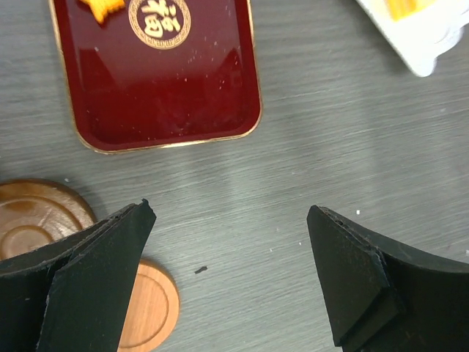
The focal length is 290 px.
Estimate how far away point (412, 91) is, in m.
0.34
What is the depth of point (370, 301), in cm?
8.5
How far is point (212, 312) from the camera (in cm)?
29.4
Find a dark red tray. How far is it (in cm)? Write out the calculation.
Location: (155, 87)
Edge pixels: (67, 78), (254, 57)
Span in the image = √((254 - 67)² + (78 - 57)²) = 188 px
Actual span ≈ 16.7 cm
Depth = focal length · actual span / span in the image = 290 · 16.7 / 188 = 25.8 cm
